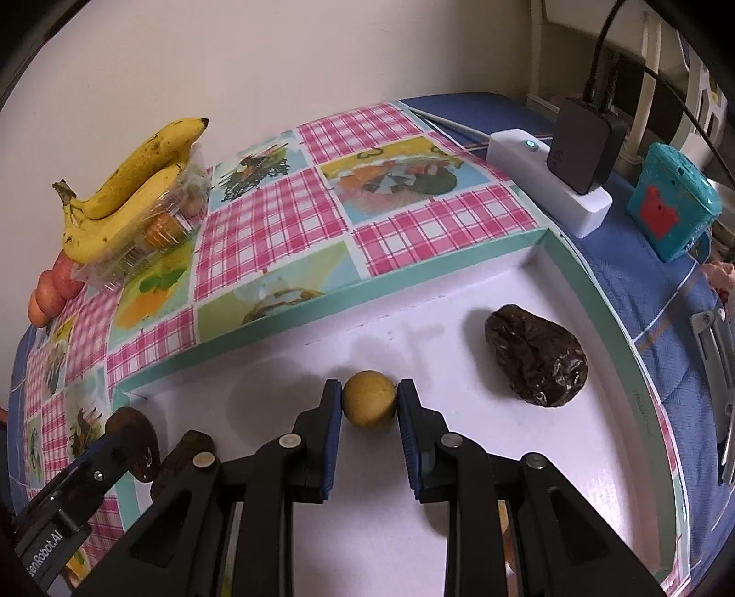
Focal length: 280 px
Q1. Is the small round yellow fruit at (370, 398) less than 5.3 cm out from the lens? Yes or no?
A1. no

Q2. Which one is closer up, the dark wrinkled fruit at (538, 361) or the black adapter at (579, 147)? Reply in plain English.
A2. Weighing the dark wrinkled fruit at (538, 361) against the black adapter at (579, 147) for camera distance, the nearer is the dark wrinkled fruit.

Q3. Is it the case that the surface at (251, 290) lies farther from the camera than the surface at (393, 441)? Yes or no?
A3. yes

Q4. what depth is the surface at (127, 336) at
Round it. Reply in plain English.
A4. In this image, the depth of the surface at (127, 336) is roughly 17 cm.

